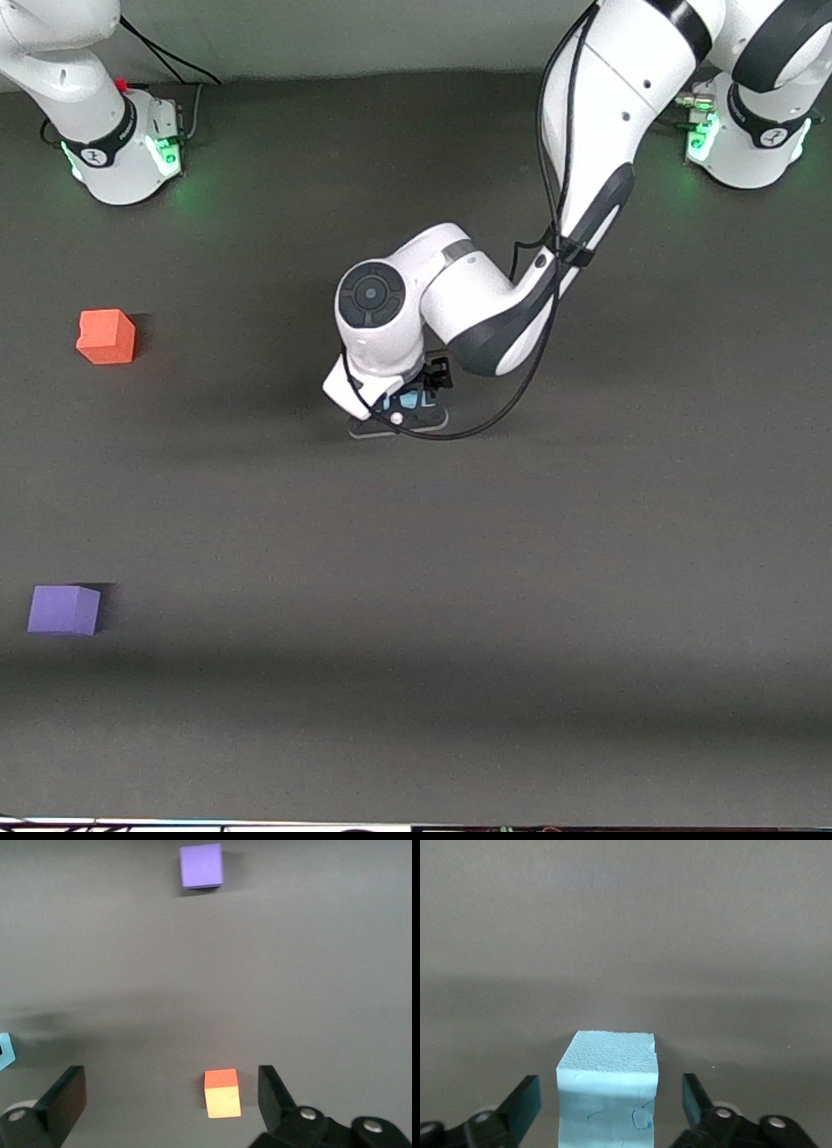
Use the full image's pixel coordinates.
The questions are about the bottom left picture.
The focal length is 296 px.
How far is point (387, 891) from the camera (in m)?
0.497
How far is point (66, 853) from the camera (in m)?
0.529
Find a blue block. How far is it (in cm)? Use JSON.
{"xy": [5, 1050], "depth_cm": 59.0}
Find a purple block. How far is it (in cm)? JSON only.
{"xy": [200, 864], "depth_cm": 46.2}
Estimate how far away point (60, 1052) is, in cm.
61.1
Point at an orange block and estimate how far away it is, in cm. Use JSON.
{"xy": [222, 1093], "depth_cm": 53.3}
